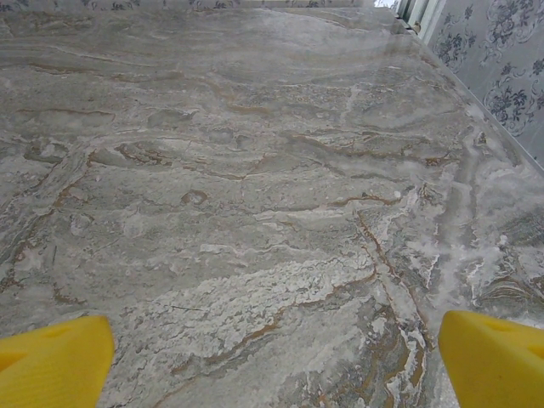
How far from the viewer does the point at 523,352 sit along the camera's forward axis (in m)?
0.067

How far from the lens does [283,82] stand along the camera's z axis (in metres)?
0.278

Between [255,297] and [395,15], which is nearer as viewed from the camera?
[255,297]

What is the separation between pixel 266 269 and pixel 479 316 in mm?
103

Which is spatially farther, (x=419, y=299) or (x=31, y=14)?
(x=31, y=14)

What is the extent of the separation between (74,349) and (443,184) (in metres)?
0.214

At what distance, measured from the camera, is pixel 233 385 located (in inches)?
5.36

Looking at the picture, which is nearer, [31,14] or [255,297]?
[255,297]

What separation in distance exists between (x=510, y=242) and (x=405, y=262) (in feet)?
0.222

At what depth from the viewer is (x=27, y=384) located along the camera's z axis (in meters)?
0.063

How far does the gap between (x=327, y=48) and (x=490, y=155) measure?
178mm

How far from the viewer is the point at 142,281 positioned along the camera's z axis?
0.162 meters

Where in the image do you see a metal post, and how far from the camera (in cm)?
(421, 13), 41.9 cm

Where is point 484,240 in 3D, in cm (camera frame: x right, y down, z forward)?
(12.2, 2.1, 19.0)

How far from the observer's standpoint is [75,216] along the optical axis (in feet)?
0.600

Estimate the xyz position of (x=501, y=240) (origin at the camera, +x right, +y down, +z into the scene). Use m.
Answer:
(0.132, 0.021, 0.190)

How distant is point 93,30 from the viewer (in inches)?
12.42

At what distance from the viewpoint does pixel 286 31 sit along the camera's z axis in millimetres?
339
